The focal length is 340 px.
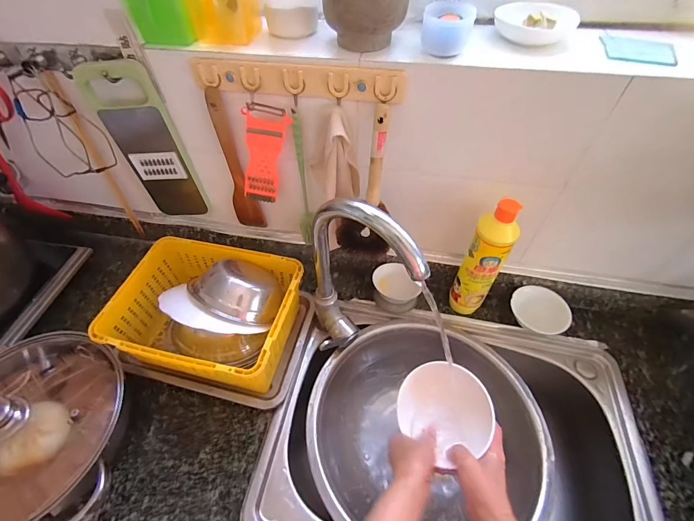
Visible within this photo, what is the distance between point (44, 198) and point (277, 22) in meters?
0.676

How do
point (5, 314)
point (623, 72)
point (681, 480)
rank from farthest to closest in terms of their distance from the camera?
point (5, 314) → point (681, 480) → point (623, 72)

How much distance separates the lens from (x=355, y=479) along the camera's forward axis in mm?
539

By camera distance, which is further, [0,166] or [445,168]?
[0,166]

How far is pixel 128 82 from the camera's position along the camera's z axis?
1.567 feet

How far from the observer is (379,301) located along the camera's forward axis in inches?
26.11

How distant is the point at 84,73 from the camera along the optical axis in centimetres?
46.4

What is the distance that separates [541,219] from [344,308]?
1.183 ft

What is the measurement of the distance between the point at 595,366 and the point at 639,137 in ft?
1.183

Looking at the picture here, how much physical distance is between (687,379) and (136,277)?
923mm

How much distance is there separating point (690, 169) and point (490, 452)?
0.467 m

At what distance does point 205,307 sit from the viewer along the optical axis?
50.7cm

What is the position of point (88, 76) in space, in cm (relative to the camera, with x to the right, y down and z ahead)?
(-36.6, -26.1, 46.6)

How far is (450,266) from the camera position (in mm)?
659

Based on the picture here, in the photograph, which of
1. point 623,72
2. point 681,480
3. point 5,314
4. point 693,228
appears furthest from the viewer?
point 5,314

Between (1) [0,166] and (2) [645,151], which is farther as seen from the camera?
(1) [0,166]

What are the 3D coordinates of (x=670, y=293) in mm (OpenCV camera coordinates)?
(539, 55, 599)

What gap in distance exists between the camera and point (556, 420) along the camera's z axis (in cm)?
62.8

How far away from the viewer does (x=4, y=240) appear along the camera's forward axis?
57.7 cm

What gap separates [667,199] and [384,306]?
0.467 metres

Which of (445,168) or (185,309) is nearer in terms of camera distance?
(185,309)

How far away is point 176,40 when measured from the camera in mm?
455

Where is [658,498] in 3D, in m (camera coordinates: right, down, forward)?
(0.412, 0.316, 0.477)
